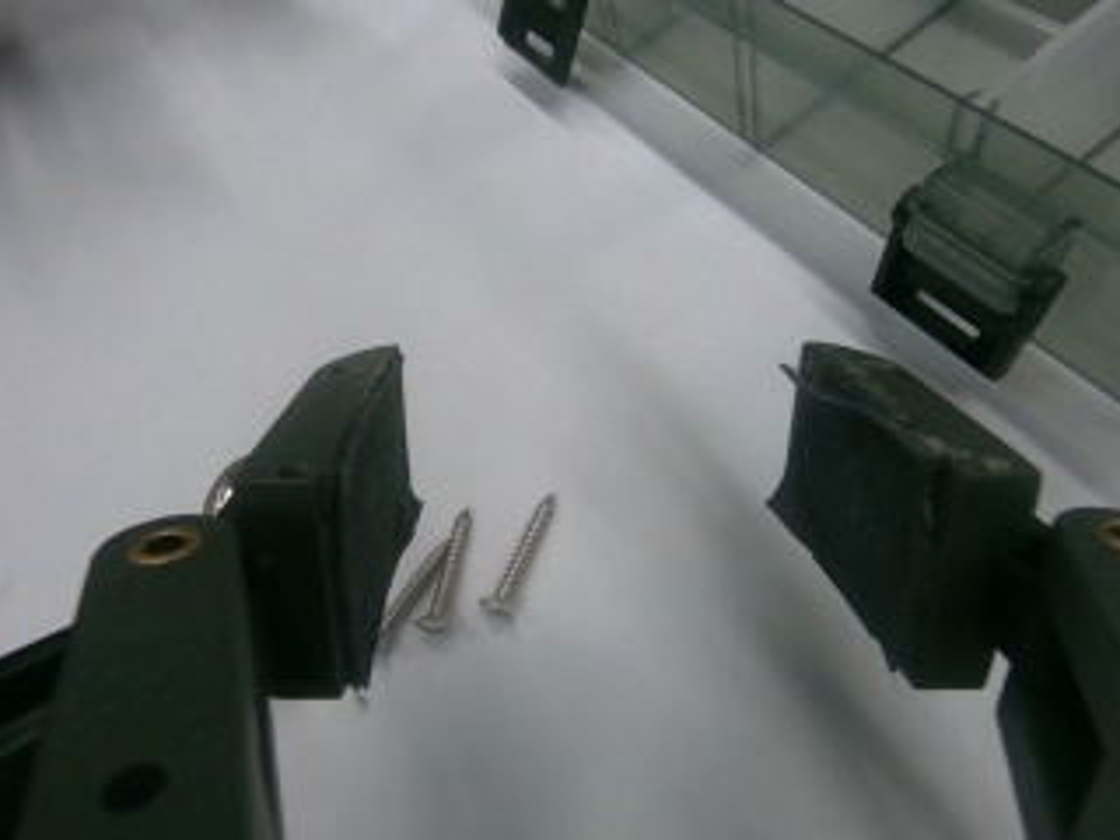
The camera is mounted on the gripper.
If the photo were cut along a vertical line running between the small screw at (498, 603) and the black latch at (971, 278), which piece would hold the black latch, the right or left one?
right
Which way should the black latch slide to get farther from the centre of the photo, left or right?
right
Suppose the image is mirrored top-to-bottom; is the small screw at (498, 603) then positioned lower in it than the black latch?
no
